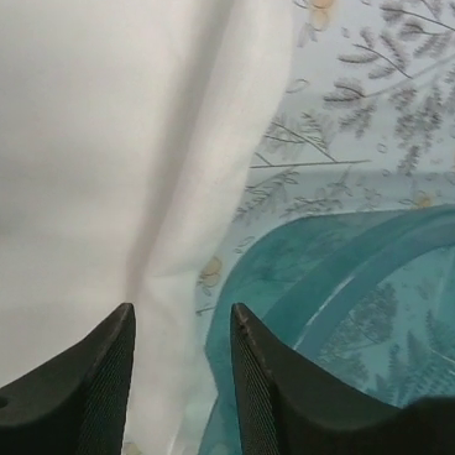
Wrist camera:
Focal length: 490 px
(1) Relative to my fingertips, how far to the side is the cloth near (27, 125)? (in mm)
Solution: 56 millimeters to the left
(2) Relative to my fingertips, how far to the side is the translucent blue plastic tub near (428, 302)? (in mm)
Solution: 167 millimeters to the right
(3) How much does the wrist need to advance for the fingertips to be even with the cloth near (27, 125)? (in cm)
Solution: ~7 centimeters
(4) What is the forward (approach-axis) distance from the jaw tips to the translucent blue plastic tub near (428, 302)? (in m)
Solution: ~0.11 meters
